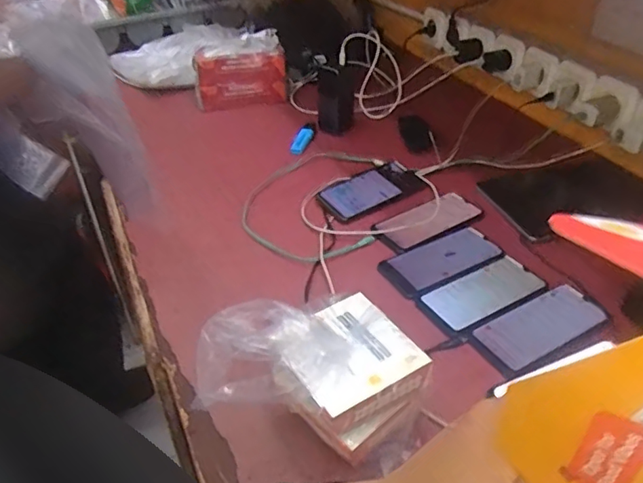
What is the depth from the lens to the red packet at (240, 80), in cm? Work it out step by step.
Edge pixels: (196, 82), (286, 75)
Physical size parallel to the image plane ≈ 18.5 cm
Size in the image = √((286 - 196)² + (82 - 75)²) = 90 px
Focal length ≈ 540 px
Distance = focal length × physical size / size in the image = 540 × 18.5 / 90 = 111.0 cm
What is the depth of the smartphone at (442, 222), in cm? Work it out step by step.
Edge pixels: (382, 241), (471, 203)
Physical size parallel to the image plane ≈ 14.5 cm
Size in the image = √((471 - 382)² + (241 - 203)²) = 97 px
Distance = focal length × physical size / size in the image = 540 × 14.5 / 97 = 80.7 cm
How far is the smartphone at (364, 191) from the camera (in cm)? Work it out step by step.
Edge pixels: (326, 209), (412, 171)
Physical size parallel to the image plane ≈ 15.2 cm
Size in the image = √((412 - 326)² + (209 - 171)²) = 94 px
Distance = focal length × physical size / size in the image = 540 × 15.2 / 94 = 87.3 cm
